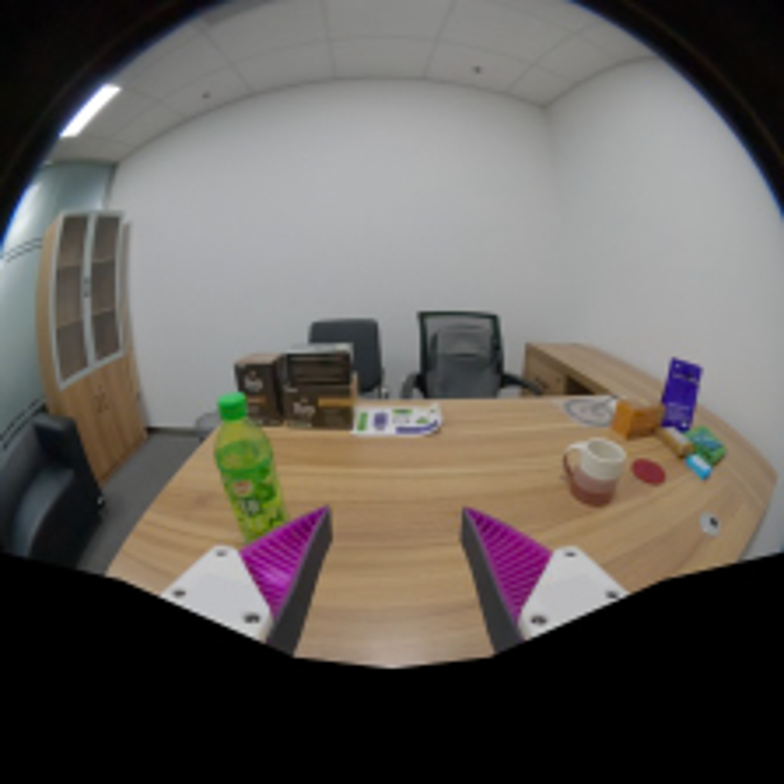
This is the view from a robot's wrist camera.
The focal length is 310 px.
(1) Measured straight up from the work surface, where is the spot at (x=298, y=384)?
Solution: 10.0cm
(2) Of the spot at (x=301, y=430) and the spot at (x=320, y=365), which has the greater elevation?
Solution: the spot at (x=320, y=365)
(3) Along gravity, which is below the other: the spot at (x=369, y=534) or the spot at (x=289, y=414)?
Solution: the spot at (x=369, y=534)
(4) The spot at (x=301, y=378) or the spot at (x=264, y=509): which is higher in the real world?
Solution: the spot at (x=301, y=378)
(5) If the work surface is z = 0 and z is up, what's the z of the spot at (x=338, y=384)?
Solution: 9.9cm
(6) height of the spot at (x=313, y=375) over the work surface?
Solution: 11.9cm
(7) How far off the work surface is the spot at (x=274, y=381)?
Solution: 10.4cm
